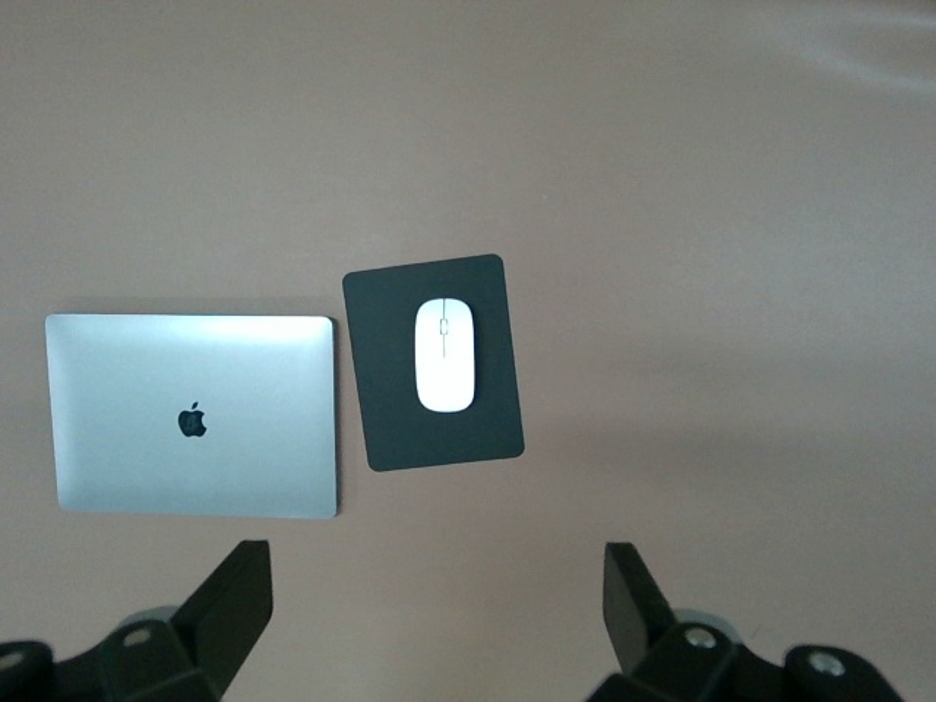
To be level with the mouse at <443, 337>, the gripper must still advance 0.398 meters.
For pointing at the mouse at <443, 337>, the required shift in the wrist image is up.
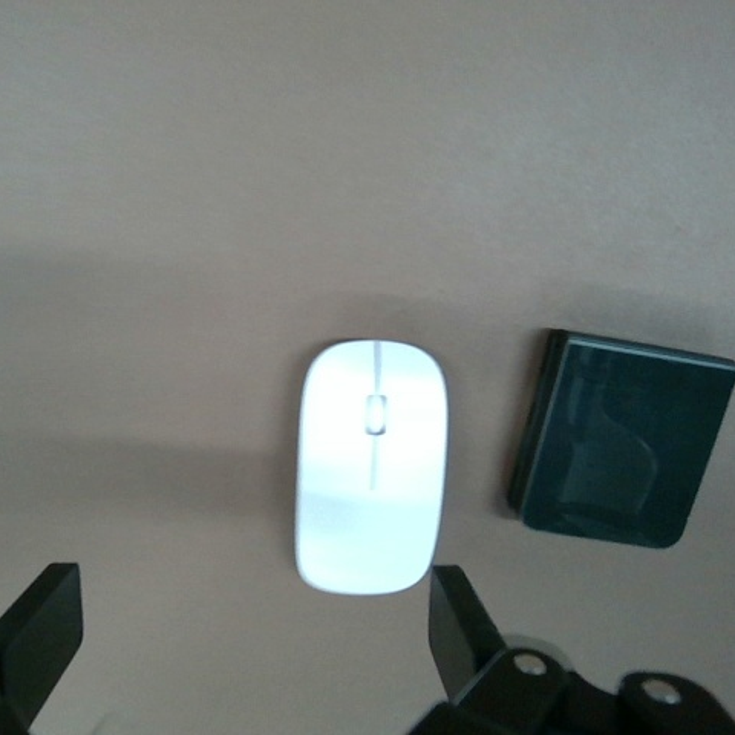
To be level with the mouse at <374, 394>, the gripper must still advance 0.067 meters.
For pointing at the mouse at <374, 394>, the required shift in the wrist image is up.
